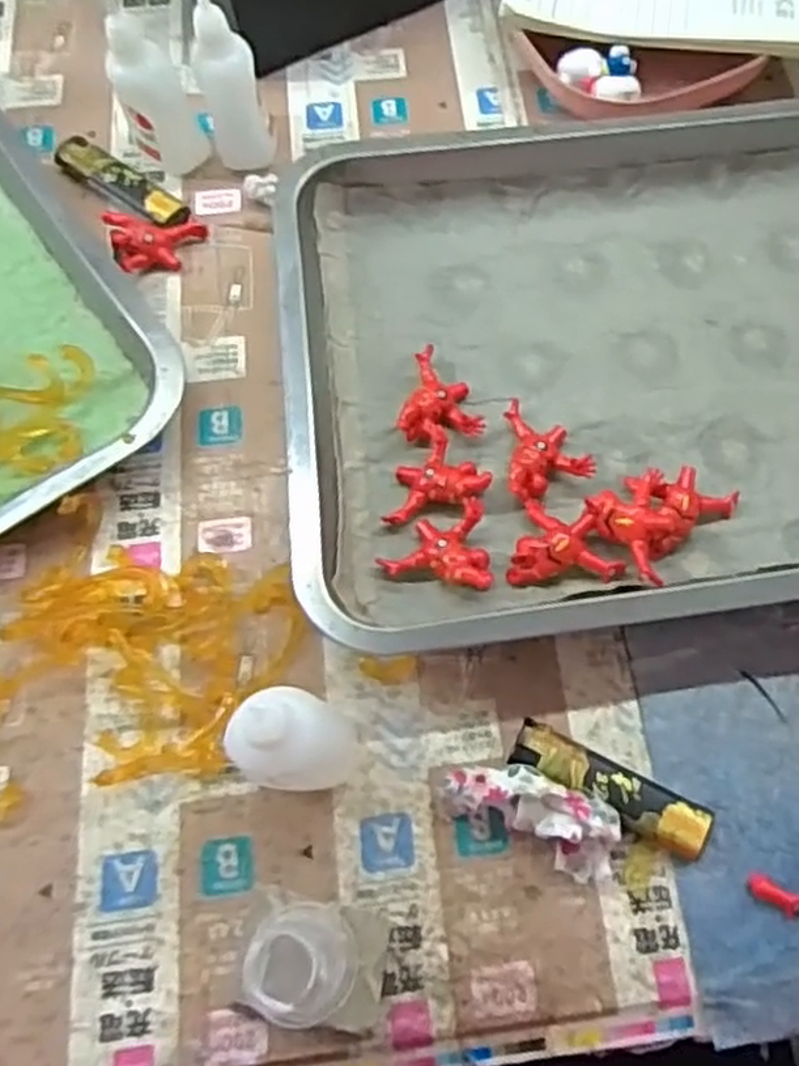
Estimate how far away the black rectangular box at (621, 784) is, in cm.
34.0
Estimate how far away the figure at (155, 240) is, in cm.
43.7
